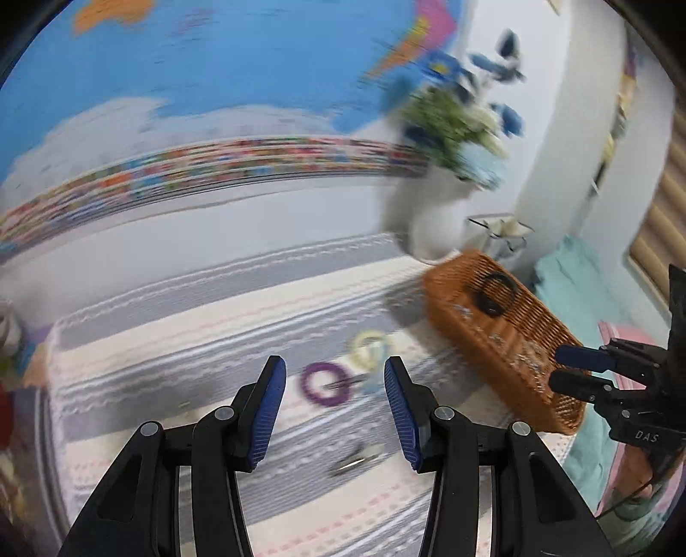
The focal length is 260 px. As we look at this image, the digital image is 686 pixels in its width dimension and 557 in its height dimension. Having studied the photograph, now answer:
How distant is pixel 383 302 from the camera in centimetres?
36.7

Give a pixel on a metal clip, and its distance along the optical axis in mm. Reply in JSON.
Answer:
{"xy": [356, 461], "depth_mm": 211}

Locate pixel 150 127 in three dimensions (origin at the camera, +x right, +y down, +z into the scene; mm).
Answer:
(-192, -169, 180)

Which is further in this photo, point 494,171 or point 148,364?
point 494,171

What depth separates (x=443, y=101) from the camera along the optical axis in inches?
11.77

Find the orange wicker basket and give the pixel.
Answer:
(450,295)

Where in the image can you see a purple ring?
(323,383)

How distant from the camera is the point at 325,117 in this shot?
28.1cm

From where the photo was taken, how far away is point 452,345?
1.074 ft

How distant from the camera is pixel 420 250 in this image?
0.441 metres

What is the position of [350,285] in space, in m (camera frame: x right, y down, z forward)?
(0.019, -0.009, 0.377)

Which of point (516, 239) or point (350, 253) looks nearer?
point (350, 253)

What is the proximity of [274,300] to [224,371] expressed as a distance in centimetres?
11.3

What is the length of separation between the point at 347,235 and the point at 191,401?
13.67 inches

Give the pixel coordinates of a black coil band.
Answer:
[495, 295]

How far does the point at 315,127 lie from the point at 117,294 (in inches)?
13.50

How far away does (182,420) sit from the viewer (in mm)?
204

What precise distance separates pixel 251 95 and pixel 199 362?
298 millimetres

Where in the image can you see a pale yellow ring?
[368, 346]

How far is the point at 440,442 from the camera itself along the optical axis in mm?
63

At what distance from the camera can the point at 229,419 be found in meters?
0.070

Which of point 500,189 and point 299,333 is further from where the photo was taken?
point 500,189
